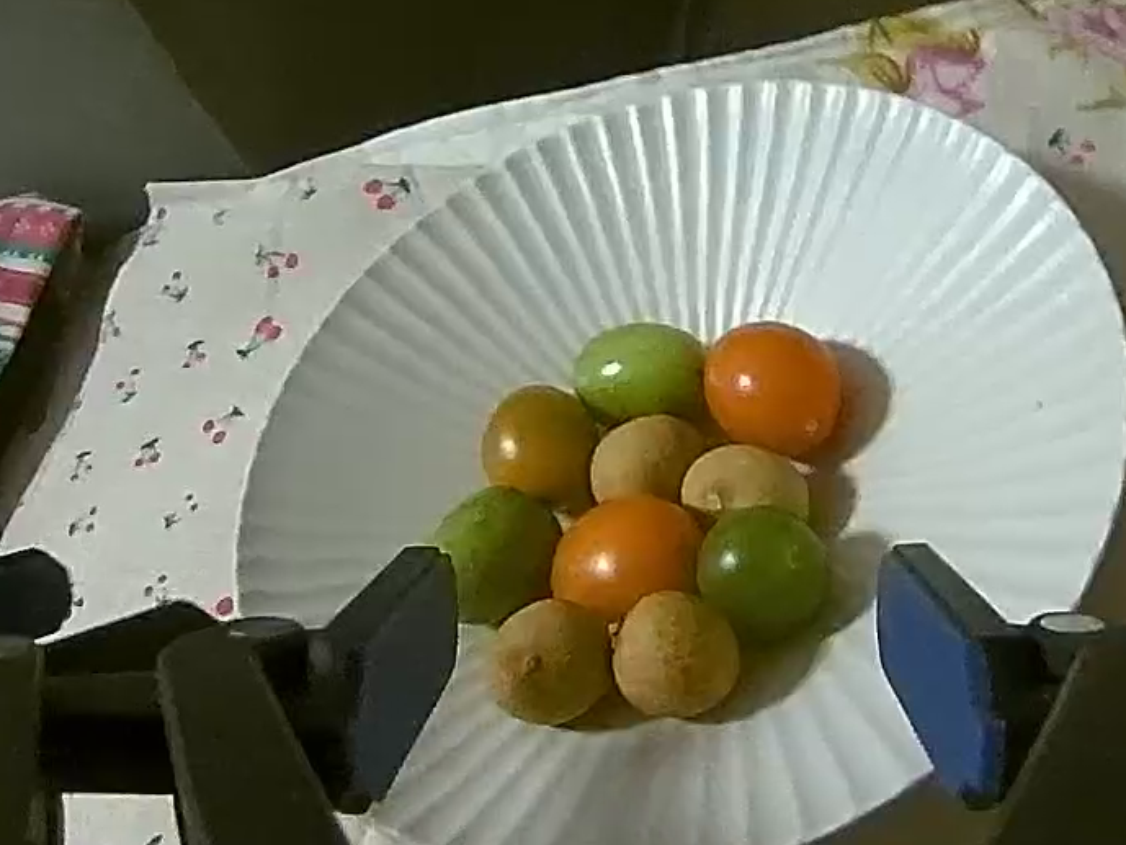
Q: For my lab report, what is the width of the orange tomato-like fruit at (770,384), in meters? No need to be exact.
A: Roughly 0.03 m.
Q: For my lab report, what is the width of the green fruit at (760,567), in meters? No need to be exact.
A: Roughly 0.03 m.
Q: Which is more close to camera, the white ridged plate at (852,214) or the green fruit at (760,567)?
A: Should be the green fruit.
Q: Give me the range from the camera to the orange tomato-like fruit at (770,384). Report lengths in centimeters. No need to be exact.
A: 28 cm from the camera.
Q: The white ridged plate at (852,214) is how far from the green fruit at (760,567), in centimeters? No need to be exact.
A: 10 cm
